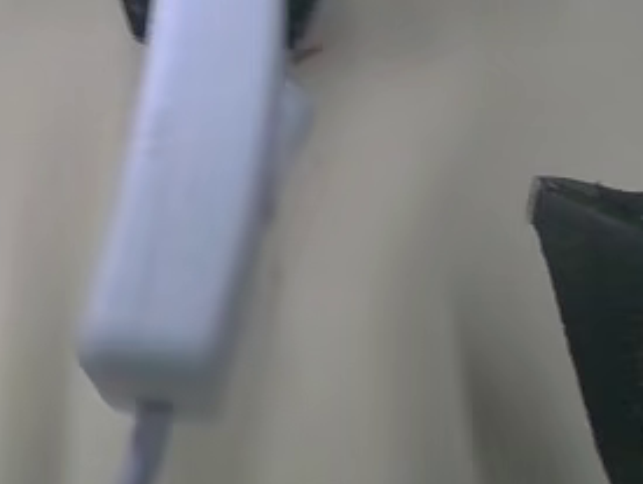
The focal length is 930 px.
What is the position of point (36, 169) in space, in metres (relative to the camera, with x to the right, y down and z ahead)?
(-0.058, -0.014, 0.182)

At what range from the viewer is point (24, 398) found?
6.46 inches

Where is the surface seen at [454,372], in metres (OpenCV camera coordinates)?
(0.020, 0.020, 0.153)

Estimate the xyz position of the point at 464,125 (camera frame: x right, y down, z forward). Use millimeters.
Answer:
(25, -21, 168)

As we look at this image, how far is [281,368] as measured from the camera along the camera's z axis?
15.8 cm

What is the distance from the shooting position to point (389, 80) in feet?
0.574

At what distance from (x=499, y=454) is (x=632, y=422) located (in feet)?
0.199

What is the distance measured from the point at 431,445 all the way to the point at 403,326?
0.019 metres

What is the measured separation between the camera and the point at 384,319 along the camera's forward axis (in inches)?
6.23

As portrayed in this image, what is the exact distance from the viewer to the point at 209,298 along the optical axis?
8.2 cm

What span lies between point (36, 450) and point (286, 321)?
0.049 m

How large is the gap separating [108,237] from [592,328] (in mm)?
48

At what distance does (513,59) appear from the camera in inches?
6.77

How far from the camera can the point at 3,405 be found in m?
0.164

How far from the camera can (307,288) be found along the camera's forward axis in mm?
162

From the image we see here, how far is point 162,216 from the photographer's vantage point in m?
0.083
